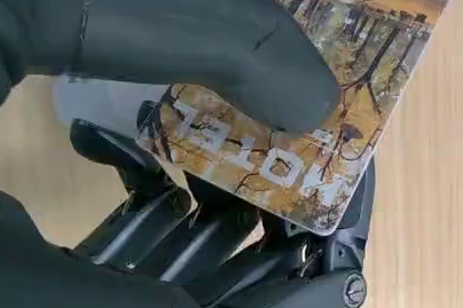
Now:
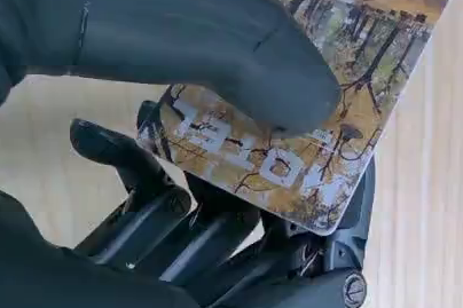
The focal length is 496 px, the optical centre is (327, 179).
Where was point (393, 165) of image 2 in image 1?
[371, 305]
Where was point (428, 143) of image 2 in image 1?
[401, 281]
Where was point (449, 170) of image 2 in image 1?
[423, 303]
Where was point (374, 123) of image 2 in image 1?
moved
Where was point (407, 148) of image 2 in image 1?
[383, 287]
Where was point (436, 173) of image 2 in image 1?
out of view
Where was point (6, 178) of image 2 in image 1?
out of view
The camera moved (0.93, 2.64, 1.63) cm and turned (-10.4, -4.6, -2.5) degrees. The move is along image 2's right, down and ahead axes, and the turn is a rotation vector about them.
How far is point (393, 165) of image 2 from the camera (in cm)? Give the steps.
Same point in image 1: (371, 305)
Lens distortion: small
Without the rotation = (371, 305) rotated by (10.4, 4.6, 2.5) degrees = (406, 216)
Disparity in y = 216 - 165 = 51 px
Pixels from centre = 216 - 179 = 37 px
Depth = (focal length * move down - pixels from centre * move ahead) / disparity = (496 * 2.64 - 37 * 1.63) / 51 = (1309.44 - 60.31) / 51 = 1249.13 / 51 = 24.5 cm
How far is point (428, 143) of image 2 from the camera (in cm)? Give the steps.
Same point in image 1: (401, 281)
Lens distortion: small
Without the rotation = (401, 281) rotated by (10.4, 4.6, 2.5) degrees = (438, 194)
Disparity in y = 194 - 143 = 51 px
Pixels from centre = 194 - 179 = 15 px
Depth = (focal length * move down - pixels from centre * move ahead) / disparity = (496 * 2.64 - 15 * 1.63) / 51 = (1309.44 - 24.45) / 51 = 1284.99 / 51 = 25.2 cm
